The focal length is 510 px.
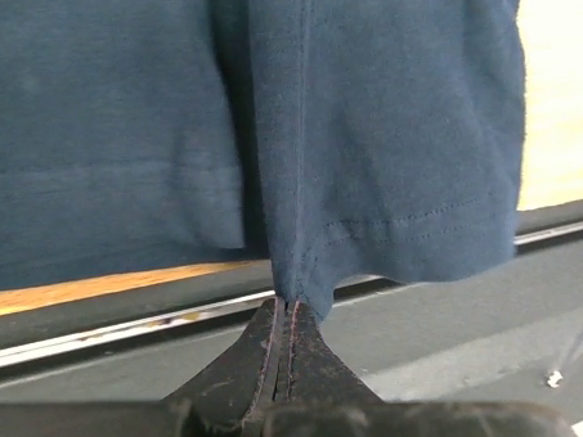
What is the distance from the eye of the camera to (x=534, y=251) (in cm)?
22.4

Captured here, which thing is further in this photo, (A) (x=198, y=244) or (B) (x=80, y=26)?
(A) (x=198, y=244)

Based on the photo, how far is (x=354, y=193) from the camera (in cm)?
16.5

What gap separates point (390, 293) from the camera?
19.9 centimetres

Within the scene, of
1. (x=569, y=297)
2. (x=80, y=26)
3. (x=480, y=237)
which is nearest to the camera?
(x=80, y=26)

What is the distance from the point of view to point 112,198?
140mm

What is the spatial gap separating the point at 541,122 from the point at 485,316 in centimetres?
8.7

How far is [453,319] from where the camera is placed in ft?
0.712

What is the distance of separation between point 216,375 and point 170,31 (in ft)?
0.303

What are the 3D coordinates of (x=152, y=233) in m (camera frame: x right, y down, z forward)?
(-0.040, 0.004, 0.147)

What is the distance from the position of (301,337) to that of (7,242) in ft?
0.278

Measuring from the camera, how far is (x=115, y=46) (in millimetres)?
132

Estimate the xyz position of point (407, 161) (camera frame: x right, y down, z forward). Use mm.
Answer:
(38, -18, 164)

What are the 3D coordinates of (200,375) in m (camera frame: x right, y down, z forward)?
(-0.017, 0.029, 0.090)

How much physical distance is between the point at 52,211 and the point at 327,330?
0.349 ft

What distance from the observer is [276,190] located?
0.150m

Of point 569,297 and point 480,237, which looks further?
point 569,297

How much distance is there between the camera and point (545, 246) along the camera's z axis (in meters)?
0.225

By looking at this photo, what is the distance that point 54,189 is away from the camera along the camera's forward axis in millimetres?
135

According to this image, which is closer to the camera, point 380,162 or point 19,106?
point 19,106

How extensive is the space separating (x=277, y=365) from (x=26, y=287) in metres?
0.088

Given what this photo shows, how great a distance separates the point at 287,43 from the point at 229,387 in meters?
0.096

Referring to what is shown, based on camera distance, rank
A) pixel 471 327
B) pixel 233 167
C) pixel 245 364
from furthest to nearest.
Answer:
pixel 471 327 > pixel 233 167 > pixel 245 364
